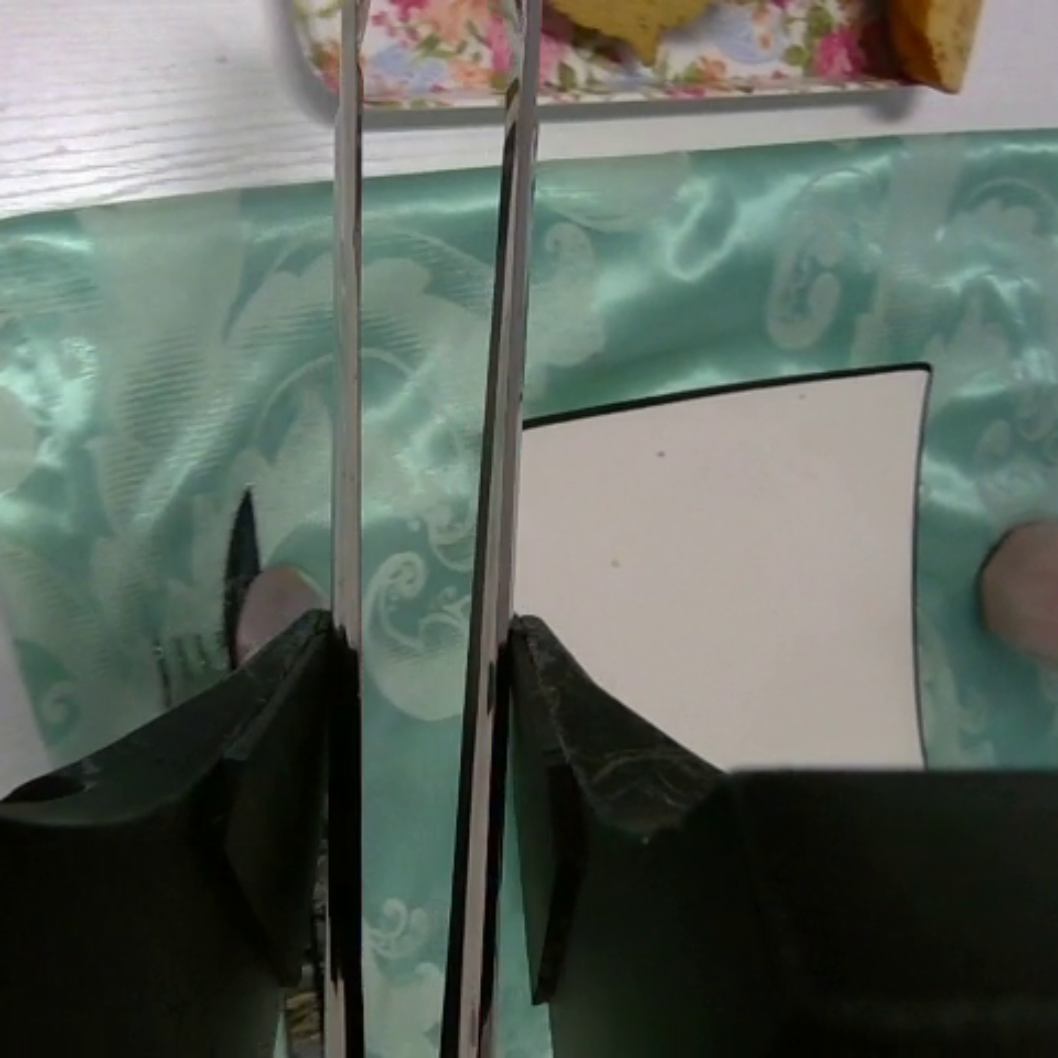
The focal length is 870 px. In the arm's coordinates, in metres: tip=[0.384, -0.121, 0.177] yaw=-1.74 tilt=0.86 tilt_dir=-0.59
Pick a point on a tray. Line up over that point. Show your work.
Tray: pixel (433, 54)
Spot straight below the gripper: (242, 533)
Gap right in the picture: about 0.069 m
Gap up in the picture: about 0.163 m
Picture right, in the arm's axes = (cos(yaw), sin(yaw)) = (cos(-1.74), sin(-1.74)) = (-0.168, -0.986)
Picture up, in the arm's axes = (-sin(yaw), cos(yaw)) = (0.986, -0.168)
Move = gap right * picture right + gap up * picture up = 0.069 * (-0.168, -0.986) + 0.163 * (0.986, -0.168) = (0.149, -0.095) m
New position = tip + move = (0.384, -0.121) + (0.149, -0.095) = (0.533, -0.216) m
Distance to move = sqrt(0.149^2 + (-0.095)^2) = 0.177 m
Lined up already (within 0.02 m)? 0.177 >= 0.02, so no
